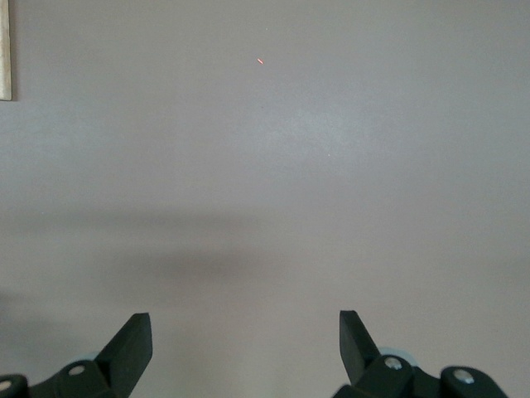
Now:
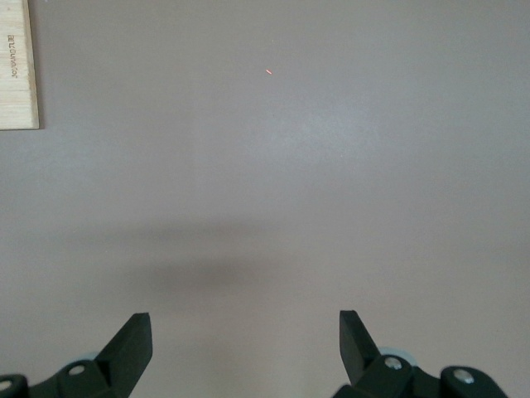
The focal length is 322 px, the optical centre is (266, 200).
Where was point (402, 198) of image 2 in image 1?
[388, 204]
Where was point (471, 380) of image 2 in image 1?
on the gripper
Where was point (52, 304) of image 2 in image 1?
[14, 288]
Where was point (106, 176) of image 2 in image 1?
[81, 156]
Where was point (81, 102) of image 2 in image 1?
[59, 76]
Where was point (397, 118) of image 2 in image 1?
[389, 121]
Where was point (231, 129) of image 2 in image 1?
[216, 118]
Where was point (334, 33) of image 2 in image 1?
[332, 27]
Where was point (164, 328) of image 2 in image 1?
hidden
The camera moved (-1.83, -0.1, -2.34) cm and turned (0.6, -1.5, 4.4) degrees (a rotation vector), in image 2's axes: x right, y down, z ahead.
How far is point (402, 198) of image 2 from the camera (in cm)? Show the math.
In image 1: (388, 204)
Lens distortion: small
Without the rotation = (388, 204) rotated by (-0.6, 1.5, -4.4) degrees = (398, 198)
Parallax in x = 398 - 402 = -4 px, too small to triangulate
Depth by eye ≈ 57.9 cm
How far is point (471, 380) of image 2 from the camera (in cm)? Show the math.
In image 1: it moves with the camera, so can't triangulate
Depth by eye ≈ 9.2 cm
